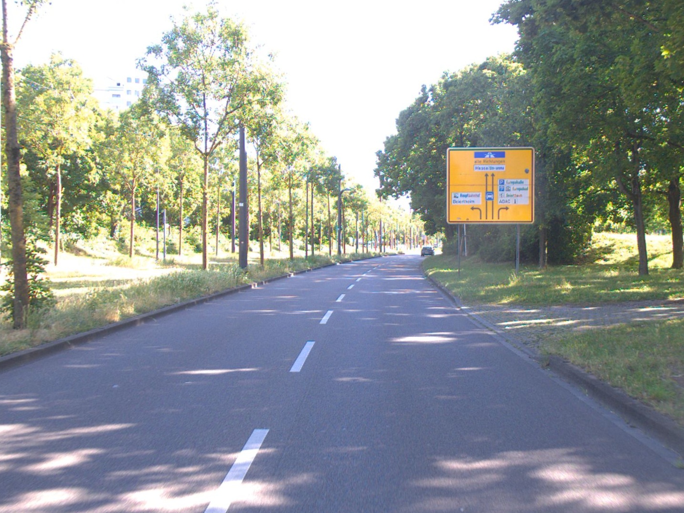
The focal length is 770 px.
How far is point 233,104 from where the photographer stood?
2462cm

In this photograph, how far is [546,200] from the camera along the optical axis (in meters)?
33.7

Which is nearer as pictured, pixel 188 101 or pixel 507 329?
pixel 507 329

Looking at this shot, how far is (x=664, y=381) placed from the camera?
763cm

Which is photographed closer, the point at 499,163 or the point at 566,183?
the point at 499,163

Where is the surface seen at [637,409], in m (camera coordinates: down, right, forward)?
(1.33, 2.69, 6.92)

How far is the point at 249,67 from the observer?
23581 mm

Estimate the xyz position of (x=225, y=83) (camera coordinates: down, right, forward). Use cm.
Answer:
(-503, -355, 2365)

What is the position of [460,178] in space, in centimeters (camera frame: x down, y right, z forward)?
(-303, 483, 3123)

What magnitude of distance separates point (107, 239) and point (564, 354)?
2558 inches

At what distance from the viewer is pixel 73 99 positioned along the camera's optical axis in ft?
114

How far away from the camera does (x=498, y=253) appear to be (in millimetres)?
41029

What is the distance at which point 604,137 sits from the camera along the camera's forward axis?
30.2 meters

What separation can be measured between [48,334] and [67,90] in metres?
26.6

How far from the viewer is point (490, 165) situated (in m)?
31.0

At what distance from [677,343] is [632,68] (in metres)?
9.46

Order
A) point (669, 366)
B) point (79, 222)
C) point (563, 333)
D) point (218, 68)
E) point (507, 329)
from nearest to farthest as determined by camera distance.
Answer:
point (669, 366), point (563, 333), point (507, 329), point (218, 68), point (79, 222)

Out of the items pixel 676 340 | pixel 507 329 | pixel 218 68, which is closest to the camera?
pixel 676 340

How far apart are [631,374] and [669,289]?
13.5m

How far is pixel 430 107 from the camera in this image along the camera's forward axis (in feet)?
186

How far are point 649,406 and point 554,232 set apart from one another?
33.7 m

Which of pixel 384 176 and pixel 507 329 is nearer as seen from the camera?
pixel 507 329

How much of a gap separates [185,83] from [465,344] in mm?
14417
